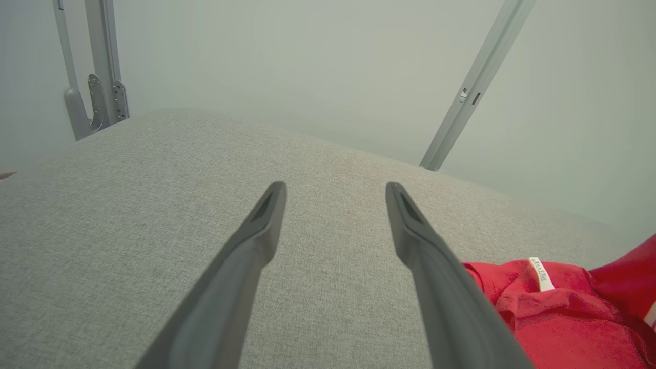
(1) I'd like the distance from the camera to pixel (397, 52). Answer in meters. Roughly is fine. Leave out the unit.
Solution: 0.65
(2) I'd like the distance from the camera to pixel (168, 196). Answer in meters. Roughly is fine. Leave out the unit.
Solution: 0.25
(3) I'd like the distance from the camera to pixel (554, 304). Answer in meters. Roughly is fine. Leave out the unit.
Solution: 0.23
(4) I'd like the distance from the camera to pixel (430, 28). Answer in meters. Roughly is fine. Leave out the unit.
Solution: 0.62
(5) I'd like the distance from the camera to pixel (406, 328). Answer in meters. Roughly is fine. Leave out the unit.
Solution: 0.20
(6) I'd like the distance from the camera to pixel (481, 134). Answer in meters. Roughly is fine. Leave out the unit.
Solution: 0.75
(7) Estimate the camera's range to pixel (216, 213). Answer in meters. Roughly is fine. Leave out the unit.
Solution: 0.25
